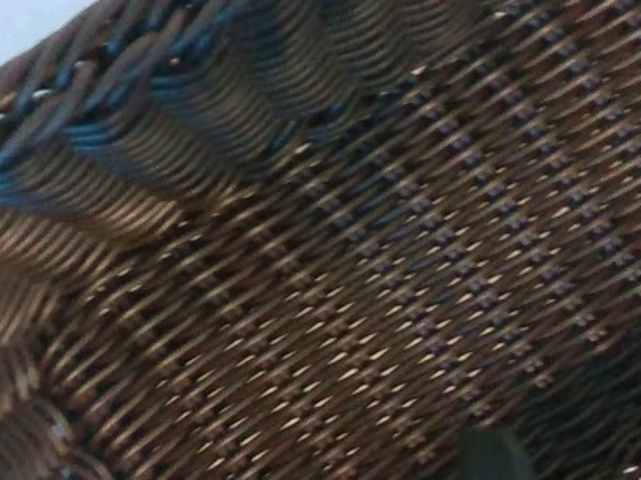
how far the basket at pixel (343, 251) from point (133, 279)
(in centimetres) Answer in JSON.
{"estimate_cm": 8.0}
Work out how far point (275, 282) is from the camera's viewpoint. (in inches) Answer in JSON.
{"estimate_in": 12.1}
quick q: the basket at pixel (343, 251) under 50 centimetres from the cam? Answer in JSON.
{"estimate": true}
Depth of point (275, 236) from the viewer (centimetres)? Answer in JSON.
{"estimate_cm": 30.5}
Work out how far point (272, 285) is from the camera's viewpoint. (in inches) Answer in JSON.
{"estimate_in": 12.1}
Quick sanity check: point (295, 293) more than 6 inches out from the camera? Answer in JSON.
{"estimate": true}
